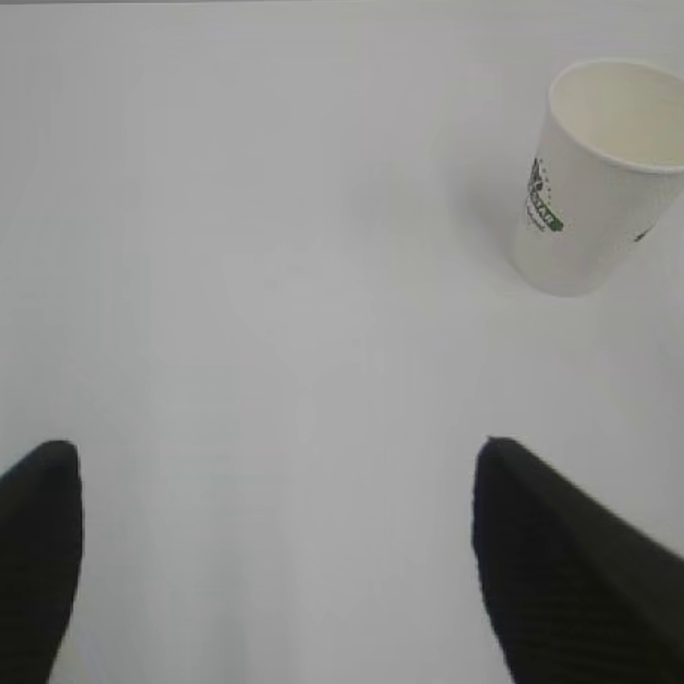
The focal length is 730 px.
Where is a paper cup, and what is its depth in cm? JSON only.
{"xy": [611, 176], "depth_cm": 35.6}
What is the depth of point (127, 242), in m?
0.46
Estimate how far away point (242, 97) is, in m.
0.55
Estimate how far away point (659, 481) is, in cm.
37.2
